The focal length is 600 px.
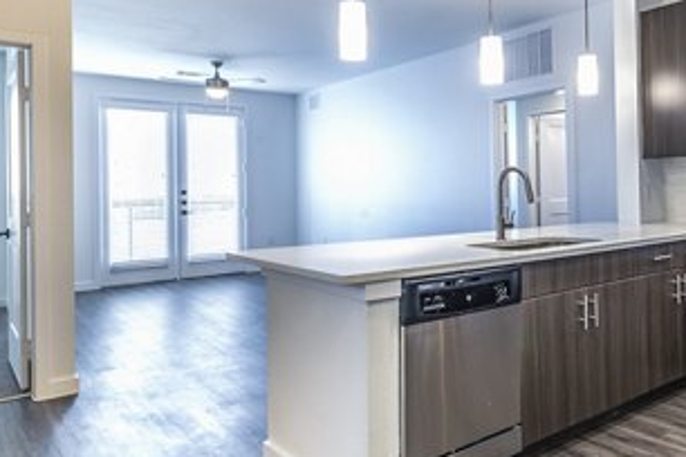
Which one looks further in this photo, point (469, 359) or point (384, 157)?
point (384, 157)

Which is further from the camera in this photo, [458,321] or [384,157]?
[384,157]

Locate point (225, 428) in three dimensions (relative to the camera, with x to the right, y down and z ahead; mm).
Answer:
(-550, 984, 3092)

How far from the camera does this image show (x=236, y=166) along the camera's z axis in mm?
8568

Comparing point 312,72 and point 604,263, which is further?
point 312,72

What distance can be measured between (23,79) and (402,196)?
13.2 ft

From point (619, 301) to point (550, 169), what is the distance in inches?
101

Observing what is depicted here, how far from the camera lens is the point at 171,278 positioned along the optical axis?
8174 millimetres

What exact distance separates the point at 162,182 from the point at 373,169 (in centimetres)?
278

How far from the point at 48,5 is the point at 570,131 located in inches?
146

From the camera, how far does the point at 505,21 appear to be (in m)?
4.95

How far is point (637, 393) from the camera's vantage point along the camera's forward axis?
287 centimetres

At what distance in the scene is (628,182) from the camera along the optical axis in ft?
13.0

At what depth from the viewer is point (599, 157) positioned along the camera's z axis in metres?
4.45

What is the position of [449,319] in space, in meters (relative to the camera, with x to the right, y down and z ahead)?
(0.40, 0.33, 2.14)

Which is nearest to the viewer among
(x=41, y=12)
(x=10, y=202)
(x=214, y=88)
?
(x=41, y=12)

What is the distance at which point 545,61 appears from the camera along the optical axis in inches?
193

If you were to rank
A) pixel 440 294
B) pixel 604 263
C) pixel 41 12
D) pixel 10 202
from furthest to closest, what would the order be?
pixel 10 202
pixel 41 12
pixel 604 263
pixel 440 294

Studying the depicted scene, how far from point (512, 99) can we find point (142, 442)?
409 cm

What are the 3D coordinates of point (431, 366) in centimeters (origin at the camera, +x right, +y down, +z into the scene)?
(33, 49, 211)

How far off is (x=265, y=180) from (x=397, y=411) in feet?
22.8

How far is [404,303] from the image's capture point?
2040 mm

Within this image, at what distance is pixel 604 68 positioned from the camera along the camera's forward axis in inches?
172
